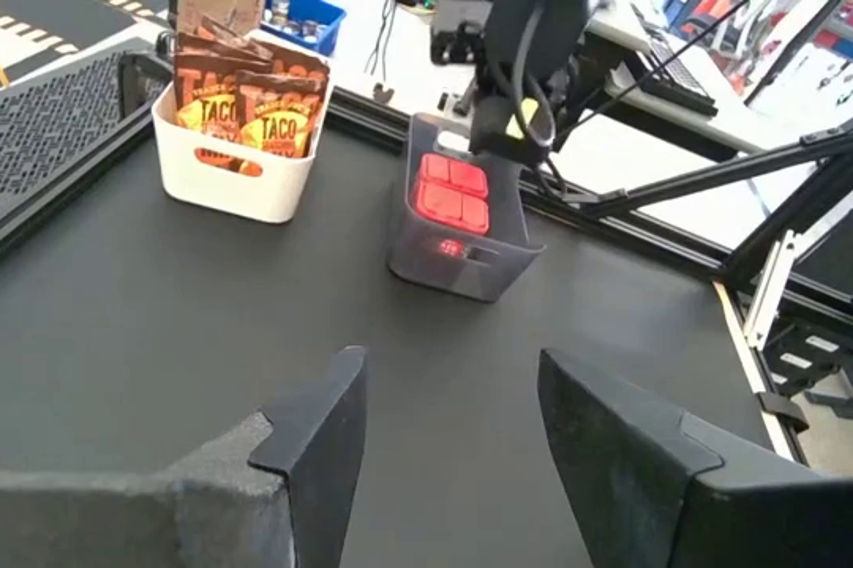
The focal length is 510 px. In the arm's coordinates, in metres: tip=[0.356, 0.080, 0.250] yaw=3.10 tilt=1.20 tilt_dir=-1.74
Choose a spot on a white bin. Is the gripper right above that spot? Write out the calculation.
White bin: at (232, 180)
Spot straight below the gripper: below the picture
Gap right in the picture ≈ -0.110 m
Gap up in the picture ≈ 0.325 m
Picture right, in the arm's axes = (cos(yaw), sin(yaw)) = (cos(3.10), sin(3.10)) = (-0.999, 0.042)
Picture up, in the arm's axes = (-sin(yaw), cos(yaw)) = (-0.042, -0.999)
Move = gap right * picture right + gap up * picture up = -0.110 * (-0.999, 0.042) + 0.325 * (-0.042, -0.999) = (0.096, -0.329) m
Goal = tip + move = (0.356, 0.080) + (0.096, -0.329) = (0.452, -0.249) m
Distance to move = sqrt(0.096^2 + (-0.329)^2) = 0.343 m
Lined up (within 0.02 m)? 0.343 >= 0.02, so no
